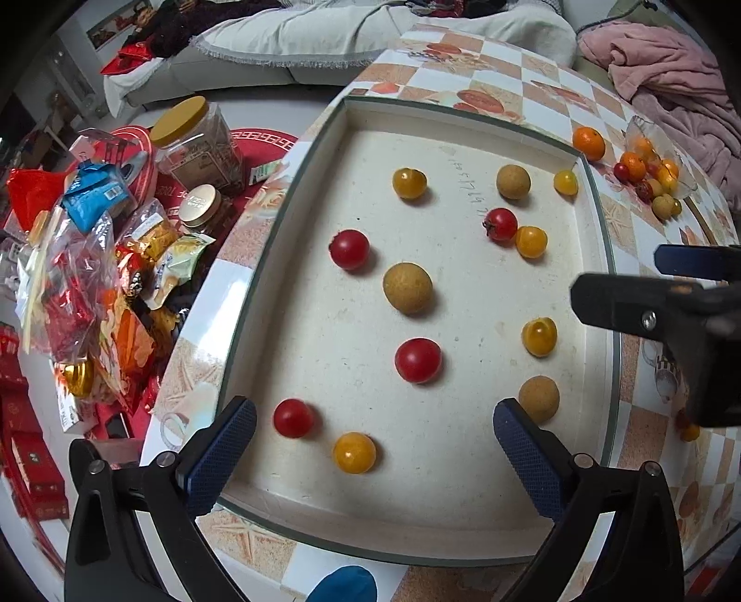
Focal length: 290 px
Input: Figure out whether the red tomato at [417, 359] or the white tray at [296, 193] is nearer the camera.
Output: the red tomato
Input: What distance is there between the white tray at [296, 193] and the red tomato at [417, 359]? Roughly is fine.
Output: roughly 12 cm
Input: More than 5 cm wide: is that true of the red tomato at [417, 359]? (yes/no)
Output: no
